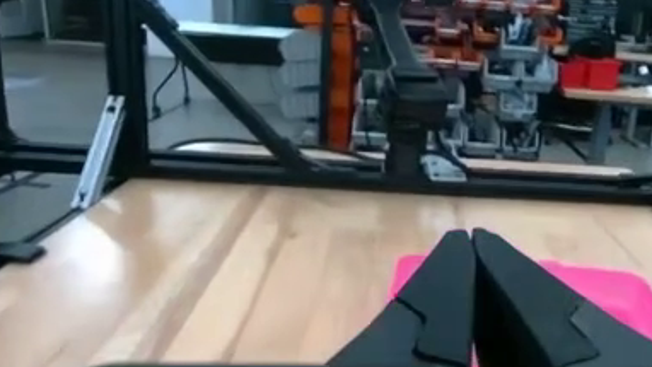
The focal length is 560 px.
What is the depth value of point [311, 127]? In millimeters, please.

2586 millimeters.

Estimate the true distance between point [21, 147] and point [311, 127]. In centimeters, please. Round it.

185 centimeters.

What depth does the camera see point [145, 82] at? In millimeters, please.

716 millimeters.

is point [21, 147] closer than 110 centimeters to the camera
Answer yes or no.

Yes.

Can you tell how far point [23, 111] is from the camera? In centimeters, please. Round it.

342 centimeters.

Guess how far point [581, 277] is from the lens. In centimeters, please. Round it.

45 centimeters.

